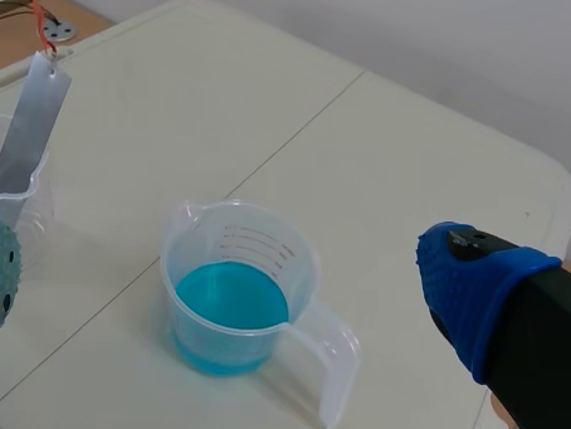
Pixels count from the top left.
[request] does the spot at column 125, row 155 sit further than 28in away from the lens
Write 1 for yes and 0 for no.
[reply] 0
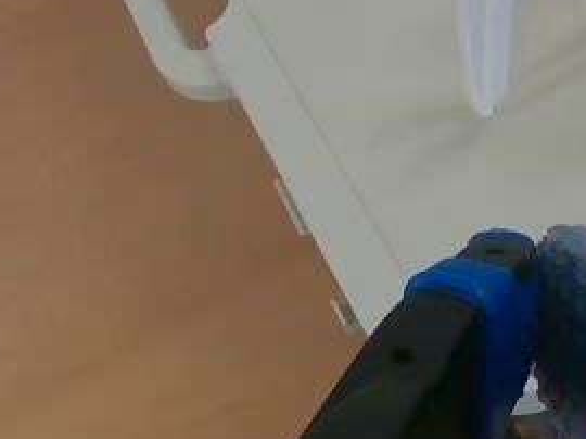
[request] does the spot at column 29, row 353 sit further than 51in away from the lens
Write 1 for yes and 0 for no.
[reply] 0
